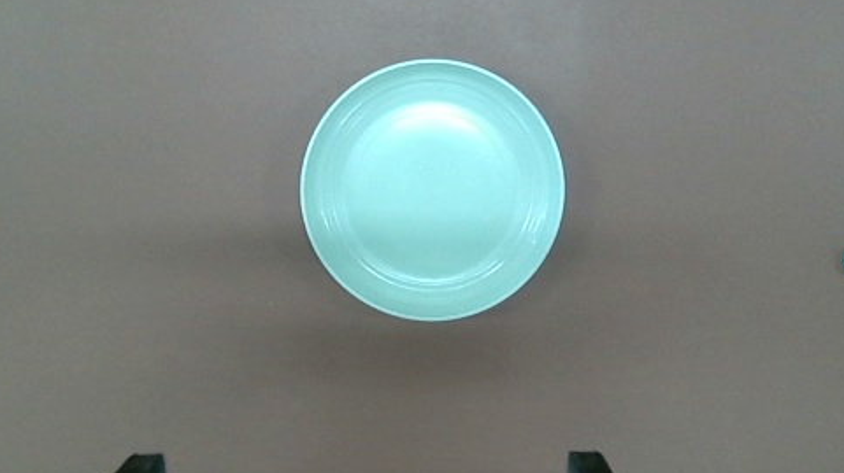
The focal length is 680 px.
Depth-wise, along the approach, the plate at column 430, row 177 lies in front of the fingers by 37.0 cm.
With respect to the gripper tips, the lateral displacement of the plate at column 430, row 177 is 2.5 cm to the right.
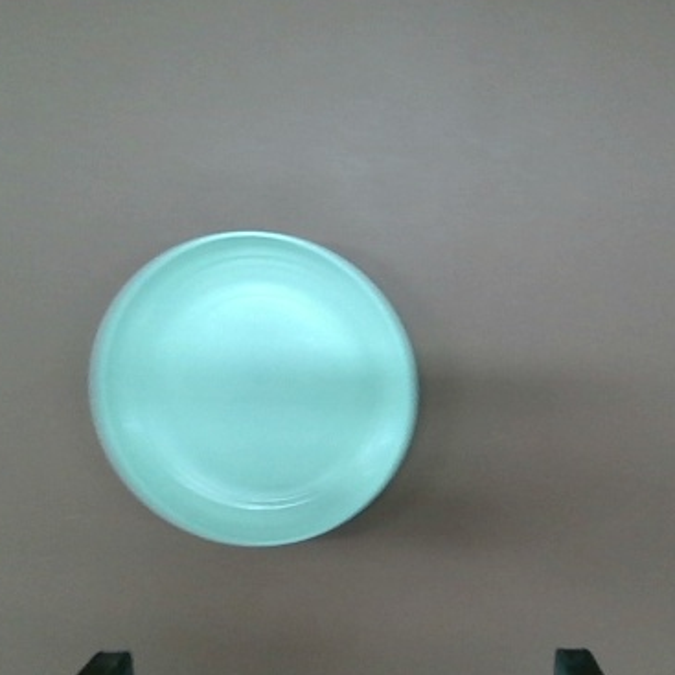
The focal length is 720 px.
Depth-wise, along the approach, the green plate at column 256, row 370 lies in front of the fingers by 30.0 cm.
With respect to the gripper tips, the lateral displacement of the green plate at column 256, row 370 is 7.6 cm to the left.
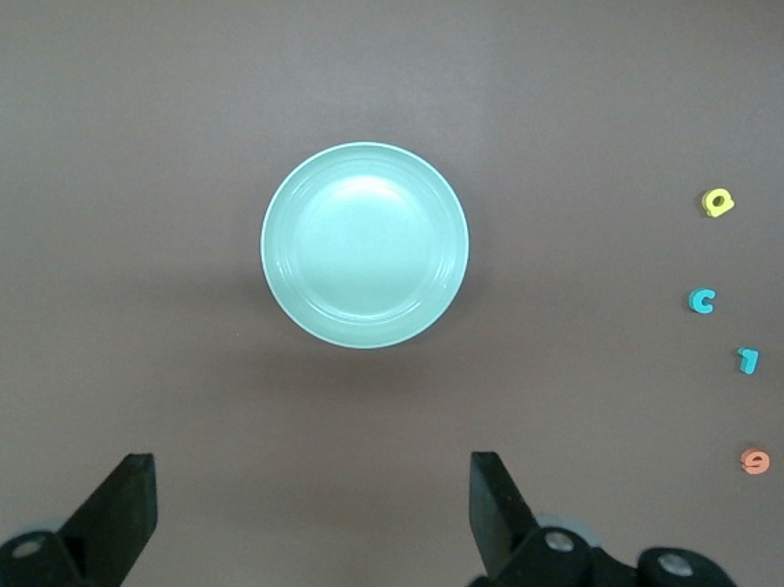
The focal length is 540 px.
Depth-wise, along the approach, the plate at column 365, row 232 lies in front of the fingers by 36.9 cm.
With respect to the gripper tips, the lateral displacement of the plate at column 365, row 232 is 2.8 cm to the right.
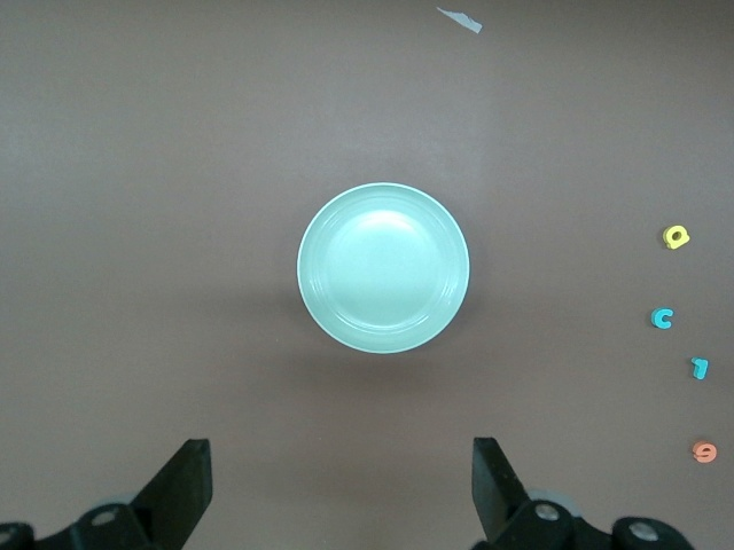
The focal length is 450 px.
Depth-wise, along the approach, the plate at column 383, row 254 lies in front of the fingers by 37.2 cm.
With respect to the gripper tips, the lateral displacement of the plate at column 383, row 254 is 2.5 cm to the right.
